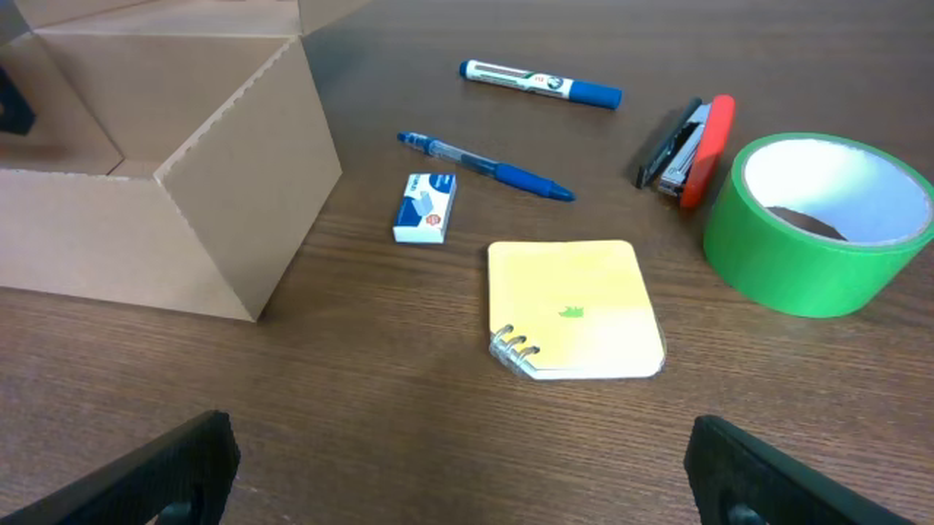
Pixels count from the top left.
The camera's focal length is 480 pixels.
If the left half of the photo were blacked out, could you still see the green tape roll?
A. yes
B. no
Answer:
A
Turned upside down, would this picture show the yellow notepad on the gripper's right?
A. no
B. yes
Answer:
A
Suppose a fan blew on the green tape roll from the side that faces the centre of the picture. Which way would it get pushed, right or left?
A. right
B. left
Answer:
A
